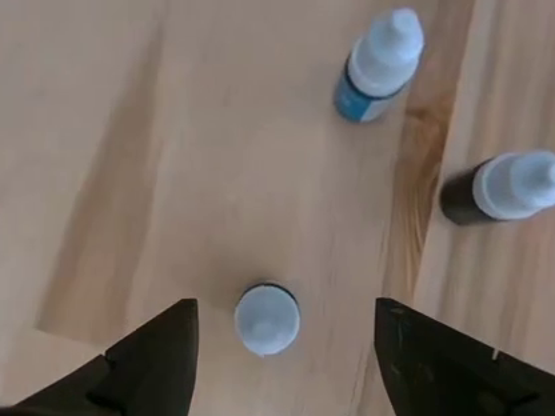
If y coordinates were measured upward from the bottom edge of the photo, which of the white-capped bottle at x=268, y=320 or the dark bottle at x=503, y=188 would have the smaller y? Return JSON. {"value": "the white-capped bottle"}
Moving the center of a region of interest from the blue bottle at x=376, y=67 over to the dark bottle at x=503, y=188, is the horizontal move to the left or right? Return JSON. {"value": "right"}
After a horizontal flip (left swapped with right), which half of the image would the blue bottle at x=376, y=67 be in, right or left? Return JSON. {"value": "left"}
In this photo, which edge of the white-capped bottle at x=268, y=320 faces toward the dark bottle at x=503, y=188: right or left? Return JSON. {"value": "right"}
